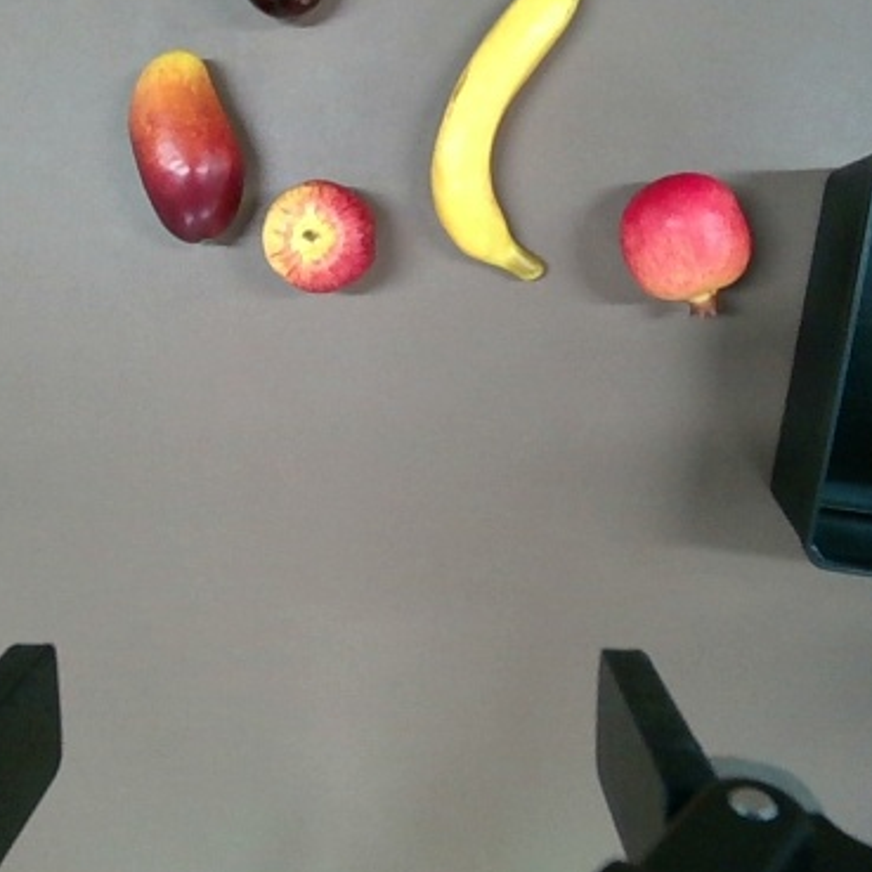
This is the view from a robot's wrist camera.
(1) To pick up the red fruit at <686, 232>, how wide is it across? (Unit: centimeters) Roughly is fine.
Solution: 8 centimetres
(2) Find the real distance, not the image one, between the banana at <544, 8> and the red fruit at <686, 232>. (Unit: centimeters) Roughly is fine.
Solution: 16 centimetres
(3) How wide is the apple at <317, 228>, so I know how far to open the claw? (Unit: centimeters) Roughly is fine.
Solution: 7 centimetres
